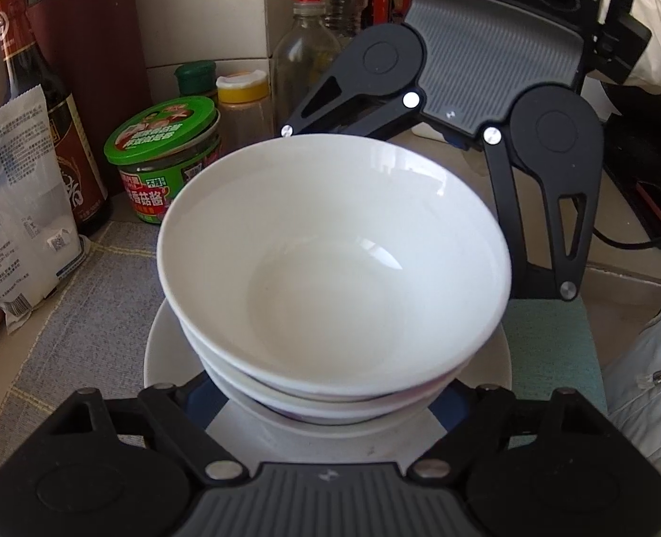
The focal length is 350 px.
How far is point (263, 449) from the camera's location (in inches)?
6.05

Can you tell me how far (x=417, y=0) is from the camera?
12.6 centimetres

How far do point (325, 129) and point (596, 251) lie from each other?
0.301 m

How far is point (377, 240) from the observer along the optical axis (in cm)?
15.2

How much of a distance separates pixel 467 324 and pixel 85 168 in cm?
31.1

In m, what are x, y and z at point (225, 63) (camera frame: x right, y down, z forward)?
(-0.107, -0.212, 0.310)

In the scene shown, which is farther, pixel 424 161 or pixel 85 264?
pixel 85 264

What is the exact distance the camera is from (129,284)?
239 mm

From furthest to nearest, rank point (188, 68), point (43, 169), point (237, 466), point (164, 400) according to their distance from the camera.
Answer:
point (188, 68)
point (43, 169)
point (164, 400)
point (237, 466)

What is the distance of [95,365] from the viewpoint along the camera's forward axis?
7.56 inches

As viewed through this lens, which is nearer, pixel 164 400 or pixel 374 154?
pixel 164 400

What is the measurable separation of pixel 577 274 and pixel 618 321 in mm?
302

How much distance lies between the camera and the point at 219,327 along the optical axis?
0.364ft

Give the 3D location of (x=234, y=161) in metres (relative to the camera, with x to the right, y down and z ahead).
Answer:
(-0.037, -0.041, 0.128)

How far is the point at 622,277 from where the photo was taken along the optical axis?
275mm

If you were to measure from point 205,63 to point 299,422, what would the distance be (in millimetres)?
329

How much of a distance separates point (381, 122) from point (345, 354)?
0.329 ft

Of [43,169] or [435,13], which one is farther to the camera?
[43,169]

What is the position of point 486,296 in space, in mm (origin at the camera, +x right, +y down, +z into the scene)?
(45, 8, 96)

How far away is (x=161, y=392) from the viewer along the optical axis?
87mm

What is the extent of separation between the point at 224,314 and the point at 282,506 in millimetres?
81

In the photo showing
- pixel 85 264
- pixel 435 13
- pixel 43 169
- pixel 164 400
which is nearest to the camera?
pixel 164 400

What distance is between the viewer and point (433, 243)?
5.30 inches
